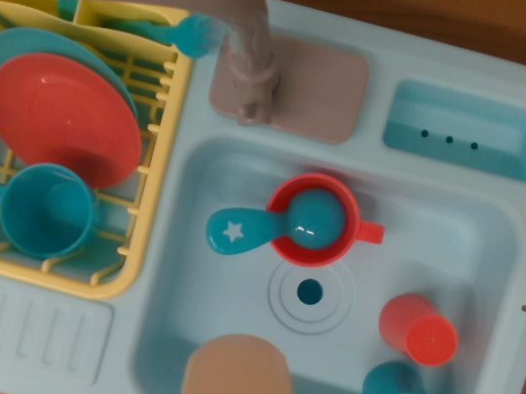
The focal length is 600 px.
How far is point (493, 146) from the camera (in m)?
0.39
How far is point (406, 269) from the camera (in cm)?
41.3
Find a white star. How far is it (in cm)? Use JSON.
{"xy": [232, 231], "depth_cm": 36.1}
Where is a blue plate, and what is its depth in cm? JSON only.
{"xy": [14, 42], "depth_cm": 34.8}
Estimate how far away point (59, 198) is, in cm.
41.8
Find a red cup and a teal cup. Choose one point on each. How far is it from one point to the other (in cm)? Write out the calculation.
Red cup: pixel (414, 328), depth: about 36.2 cm
Teal cup: pixel (50, 215), depth: about 41.9 cm
Difference across the image: about 24.4 cm
Depth difference = 41.9 - 36.2 = 5.7 cm
Distance = sqrt(difference across the image^2 + depth difference^2) = sqrt(24.4^2 + 5.7^2) = 25.1 cm
